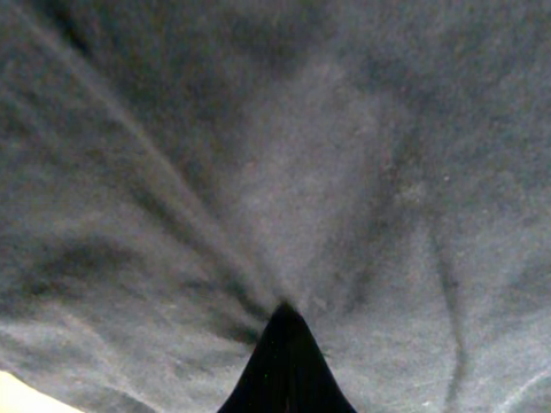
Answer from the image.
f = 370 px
How far off is pixel [471, 341] from whoever took this picture? 10.1 cm
How far is pixel [526, 163] located from pixel [114, 233]? 9.2 cm
Determine whether pixel [243, 359] or pixel [526, 163] is closer to the camera. Pixel [526, 163]
Please verify whether the lens is less than 7 cm from pixel [114, 233]. No
How do pixel [24, 304] and pixel [276, 78] compare, which is closer to the camera? Pixel [276, 78]
Please report the distance between the lens and pixel [245, 101]. 6.8 cm
